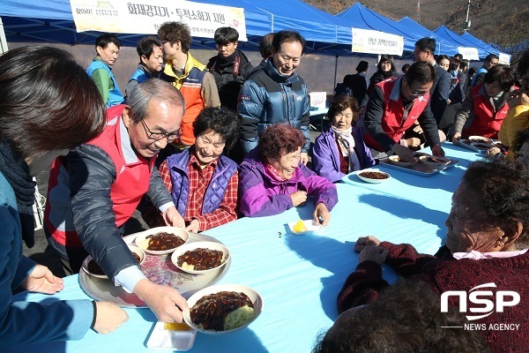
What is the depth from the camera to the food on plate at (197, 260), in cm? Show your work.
Edges: (177, 259), (222, 259)
Real span across the view: about 21.1 cm
Apparent span = 222 - 177 = 45 px
Focal length: about 350 px
Depth = focal length * real span / apparent span = 350 * 21.1 / 45 = 164.1 cm
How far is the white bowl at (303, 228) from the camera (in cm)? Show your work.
Edges: (290, 231), (321, 225)
Real span across the view: about 18.1 cm
Apparent span = sqrt((321 - 290)^2 + (231 - 225)^2) = 32 px
Depth = focal length * real span / apparent span = 350 * 18.1 / 32 = 198.0 cm
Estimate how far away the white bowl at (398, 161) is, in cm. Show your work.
Edges: (388, 157), (414, 164)
Real span across the view: about 25.8 cm
Apparent span = sqrt((414 - 388)^2 + (164 - 157)^2) = 27 px
Depth = focal length * real span / apparent span = 350 * 25.8 / 27 = 334.4 cm
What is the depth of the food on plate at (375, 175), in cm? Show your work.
Edges: (358, 174), (389, 175)
Real span across the view: about 25.9 cm
Apparent span = sqrt((389 - 358)^2 + (175 - 174)^2) = 31 px
Depth = focal length * real span / apparent span = 350 * 25.9 / 31 = 292.4 cm
